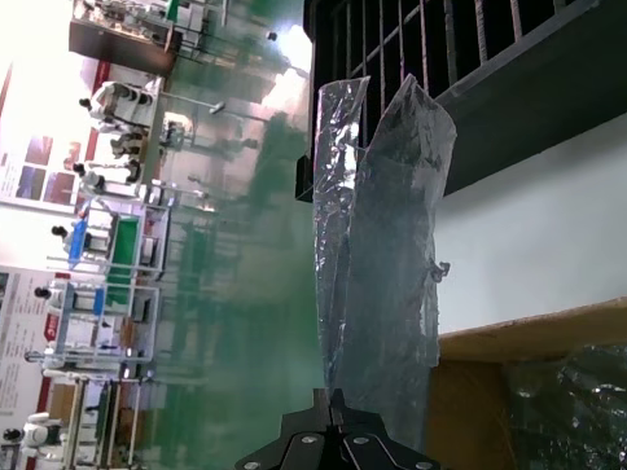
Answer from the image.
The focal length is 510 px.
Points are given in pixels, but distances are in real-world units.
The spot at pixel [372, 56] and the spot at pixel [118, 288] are 6.15 meters apart.
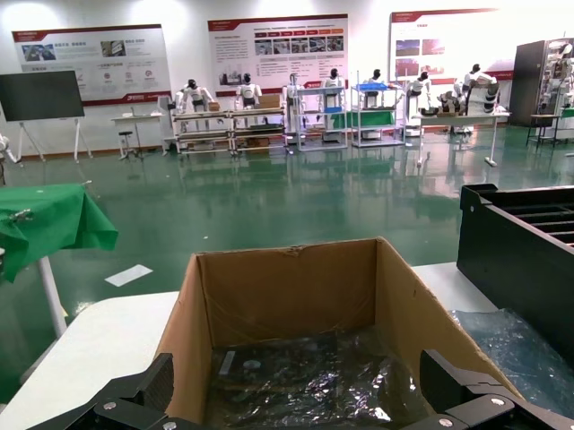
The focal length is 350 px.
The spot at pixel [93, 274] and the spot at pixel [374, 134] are 5.37 meters apart.
